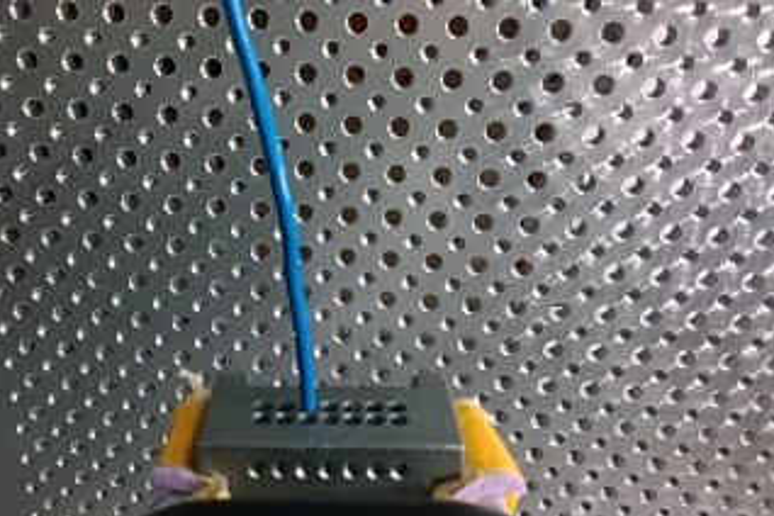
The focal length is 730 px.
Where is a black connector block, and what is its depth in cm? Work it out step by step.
Position in the image: (327, 427)
Edge pixels: (198, 436), (458, 436)
Size in pixels = 458 - 198 = 260 px
Physical size: about 4.1 cm
Distance from the camera = focal length * physical size / size in pixels = 730 * 4.1 / 260 = 11.5 cm
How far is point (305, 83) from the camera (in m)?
0.309
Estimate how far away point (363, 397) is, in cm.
12.3
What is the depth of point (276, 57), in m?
0.305
